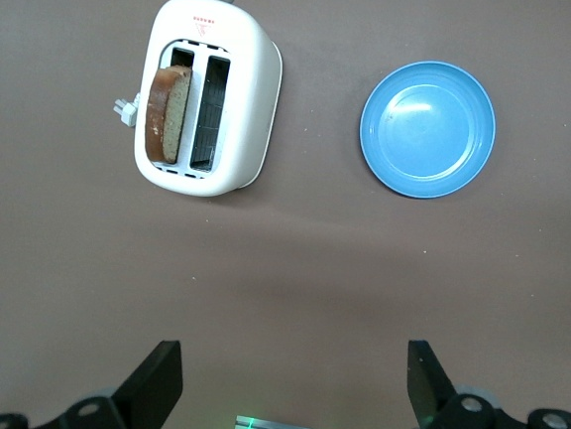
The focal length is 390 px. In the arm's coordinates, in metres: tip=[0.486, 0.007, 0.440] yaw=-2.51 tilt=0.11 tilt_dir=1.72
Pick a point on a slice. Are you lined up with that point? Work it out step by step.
Slice: at (171, 84)
Where the gripper would land: (327, 190)
Gap right in the image: about -0.151 m
Gap up in the image: about 0.141 m
Image right, in the arm's axes = (cos(yaw), sin(yaw)) = (cos(-2.51), sin(-2.51)) = (-0.807, -0.590)
Image up, in the arm's axes = (-sin(yaw), cos(yaw)) = (0.590, -0.807)
Move = gap right * image right + gap up * image up = -0.151 * (-0.807, -0.590) + 0.141 * (0.590, -0.807) = (0.205, -0.025) m
Target = tip + move = (0.486, 0.007) + (0.205, -0.025) = (0.691, -0.018) m
Distance to move = sqrt(0.205^2 + (-0.025)^2) = 0.207 m
Lined up (within 0.02 m)? 0.207 >= 0.02, so no
